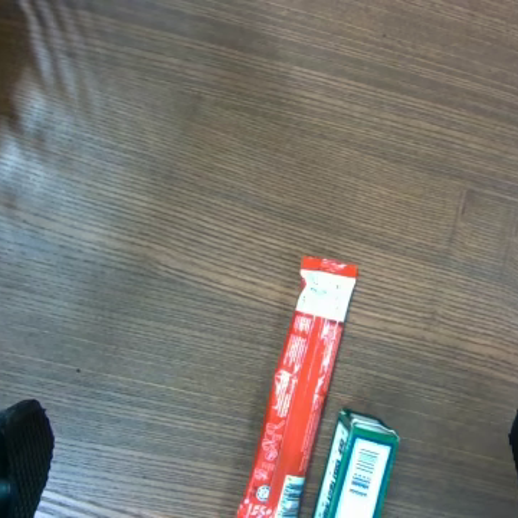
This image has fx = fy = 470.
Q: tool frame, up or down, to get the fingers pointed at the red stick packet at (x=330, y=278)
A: down
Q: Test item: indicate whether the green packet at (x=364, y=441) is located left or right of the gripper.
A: right
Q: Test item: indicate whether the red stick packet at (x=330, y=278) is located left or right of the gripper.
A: right
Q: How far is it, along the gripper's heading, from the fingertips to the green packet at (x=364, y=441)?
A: 0.092m
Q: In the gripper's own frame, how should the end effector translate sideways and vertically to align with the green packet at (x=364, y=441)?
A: right: 0.039m, down: 0.104m
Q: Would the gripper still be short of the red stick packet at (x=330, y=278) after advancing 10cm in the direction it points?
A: yes
